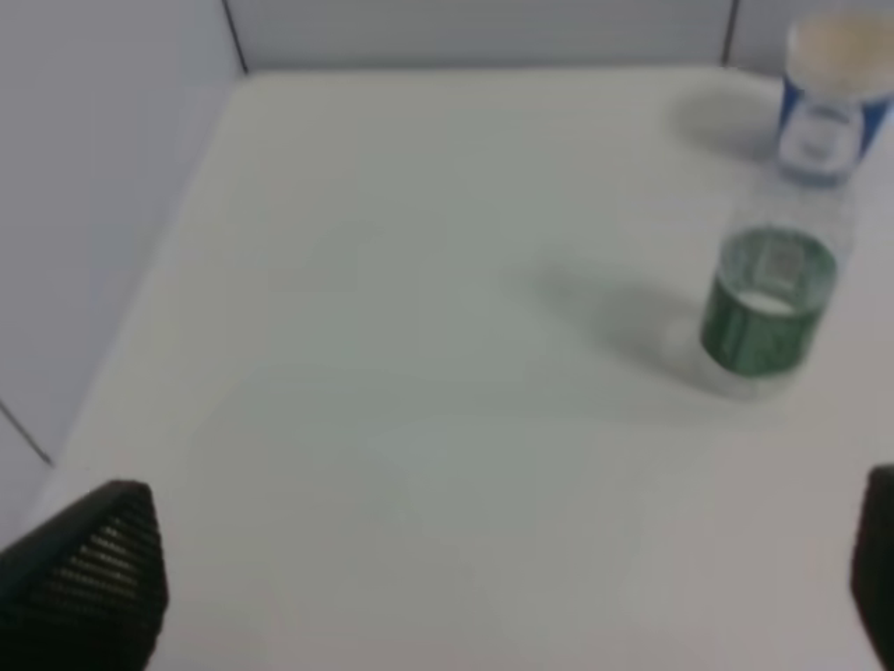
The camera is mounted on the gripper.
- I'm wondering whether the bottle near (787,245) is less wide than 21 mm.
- Nope
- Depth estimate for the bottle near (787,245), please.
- 391 mm
